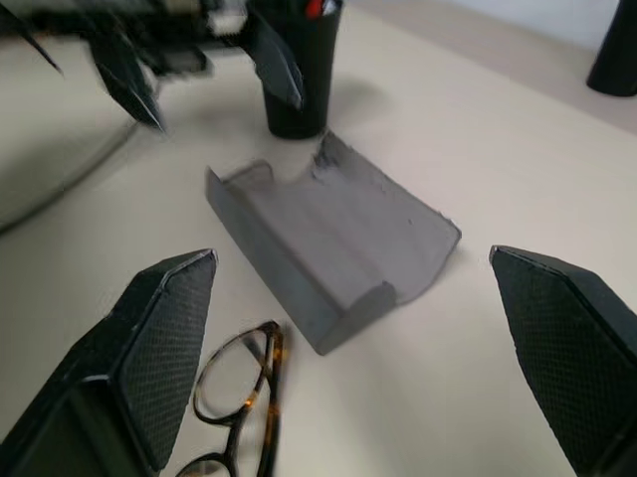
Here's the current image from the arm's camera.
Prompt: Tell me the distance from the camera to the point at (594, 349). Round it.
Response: 6 cm

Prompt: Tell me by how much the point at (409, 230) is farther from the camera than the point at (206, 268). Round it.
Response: 19 cm

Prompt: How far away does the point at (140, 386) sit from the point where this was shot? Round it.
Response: 6 cm

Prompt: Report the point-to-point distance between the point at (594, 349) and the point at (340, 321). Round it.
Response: 16 cm

